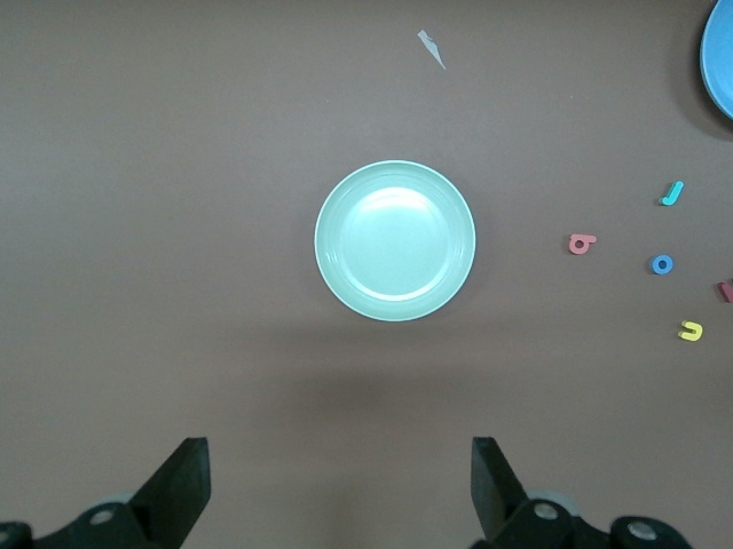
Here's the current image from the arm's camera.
[request] What is the depth value of the green plate? (in inches)
[reply] It's roughly 22.3 in from the lens.
[request] width of the green plate? (in inches)
[reply] It measures about 7.8 in.
